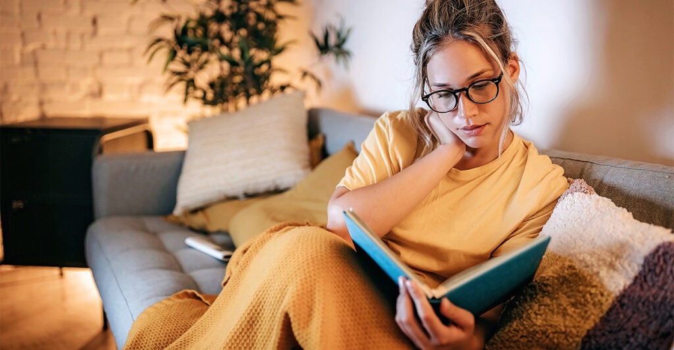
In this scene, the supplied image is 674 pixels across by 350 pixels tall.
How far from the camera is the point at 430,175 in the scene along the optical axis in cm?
116

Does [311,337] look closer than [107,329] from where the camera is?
Yes

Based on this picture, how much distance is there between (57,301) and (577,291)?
2.27 m

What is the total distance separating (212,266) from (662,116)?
4.20 feet

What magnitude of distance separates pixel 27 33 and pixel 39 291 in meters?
1.46

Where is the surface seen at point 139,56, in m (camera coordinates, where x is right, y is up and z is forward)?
(-1.16, 0.69, 3.29)

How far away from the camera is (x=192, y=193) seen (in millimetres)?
2170

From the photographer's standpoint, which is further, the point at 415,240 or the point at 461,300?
the point at 415,240

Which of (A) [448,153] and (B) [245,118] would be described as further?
(B) [245,118]

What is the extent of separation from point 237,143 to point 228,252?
586 millimetres

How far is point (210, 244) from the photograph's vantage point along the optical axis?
1890 millimetres

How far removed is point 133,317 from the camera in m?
1.41

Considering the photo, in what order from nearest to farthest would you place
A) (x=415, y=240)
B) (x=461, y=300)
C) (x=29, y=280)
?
(x=461, y=300), (x=415, y=240), (x=29, y=280)

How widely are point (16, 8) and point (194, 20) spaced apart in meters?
1.11

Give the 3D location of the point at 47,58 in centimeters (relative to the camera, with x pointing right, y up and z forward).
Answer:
(-163, 65, 315)

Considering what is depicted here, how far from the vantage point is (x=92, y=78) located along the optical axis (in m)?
3.25

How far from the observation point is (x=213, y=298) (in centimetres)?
140

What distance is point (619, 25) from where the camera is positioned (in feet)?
4.12

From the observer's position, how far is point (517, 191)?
1152 mm

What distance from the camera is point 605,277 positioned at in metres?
0.83

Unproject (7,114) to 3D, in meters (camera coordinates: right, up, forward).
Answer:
(-1.84, 0.34, 3.13)

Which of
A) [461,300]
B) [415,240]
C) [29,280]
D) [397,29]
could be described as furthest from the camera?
[29,280]

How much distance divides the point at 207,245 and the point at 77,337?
72 cm
